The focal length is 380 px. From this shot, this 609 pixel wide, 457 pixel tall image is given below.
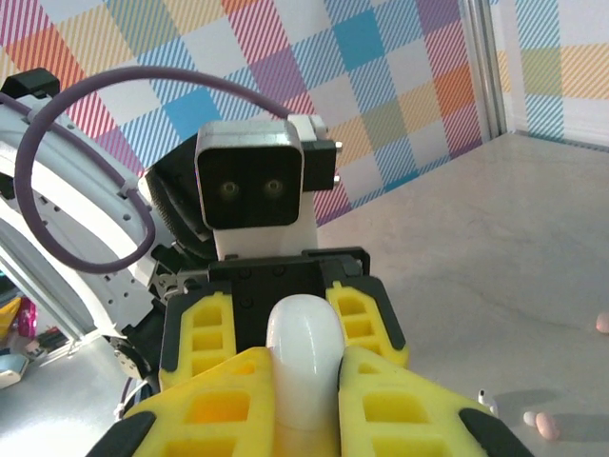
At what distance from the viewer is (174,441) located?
0.182ft

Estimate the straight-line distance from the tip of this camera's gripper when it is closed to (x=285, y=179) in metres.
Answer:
0.08

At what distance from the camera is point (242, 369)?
3.11 inches

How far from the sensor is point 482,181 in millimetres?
686

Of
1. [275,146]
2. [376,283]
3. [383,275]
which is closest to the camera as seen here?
[275,146]

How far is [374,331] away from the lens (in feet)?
0.46

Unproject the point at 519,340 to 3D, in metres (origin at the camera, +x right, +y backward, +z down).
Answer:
(0.234, -0.397, 0.118)

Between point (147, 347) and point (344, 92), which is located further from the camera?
point (344, 92)

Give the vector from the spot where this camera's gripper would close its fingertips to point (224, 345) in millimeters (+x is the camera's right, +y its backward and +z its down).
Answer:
(-28, -40, 6)

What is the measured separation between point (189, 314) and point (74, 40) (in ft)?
2.21

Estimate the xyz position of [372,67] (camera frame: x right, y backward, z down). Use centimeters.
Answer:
(14.6, -75.0, -32.7)

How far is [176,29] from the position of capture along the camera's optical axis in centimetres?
64.2

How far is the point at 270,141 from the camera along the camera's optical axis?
0.14 metres

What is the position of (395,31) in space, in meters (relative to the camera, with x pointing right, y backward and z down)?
(0.189, -0.735, -0.391)

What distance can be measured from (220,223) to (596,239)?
20.29 inches

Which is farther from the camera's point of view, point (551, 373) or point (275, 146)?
point (551, 373)

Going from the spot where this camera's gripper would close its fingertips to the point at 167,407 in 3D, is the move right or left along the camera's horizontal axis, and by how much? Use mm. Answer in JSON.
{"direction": "left", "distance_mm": 24}

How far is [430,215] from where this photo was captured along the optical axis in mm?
659

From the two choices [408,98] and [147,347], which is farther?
[408,98]

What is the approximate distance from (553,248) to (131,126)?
0.70m

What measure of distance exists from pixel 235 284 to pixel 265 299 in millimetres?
16

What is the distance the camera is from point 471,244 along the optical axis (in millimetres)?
556

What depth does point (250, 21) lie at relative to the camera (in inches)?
26.21

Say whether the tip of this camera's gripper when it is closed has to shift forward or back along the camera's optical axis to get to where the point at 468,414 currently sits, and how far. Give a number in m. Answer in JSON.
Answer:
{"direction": "back", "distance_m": 0.032}

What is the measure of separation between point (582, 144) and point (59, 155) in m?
0.80

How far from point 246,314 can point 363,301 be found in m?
0.06

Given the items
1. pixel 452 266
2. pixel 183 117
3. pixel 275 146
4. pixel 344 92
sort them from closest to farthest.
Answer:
pixel 275 146 → pixel 452 266 → pixel 183 117 → pixel 344 92
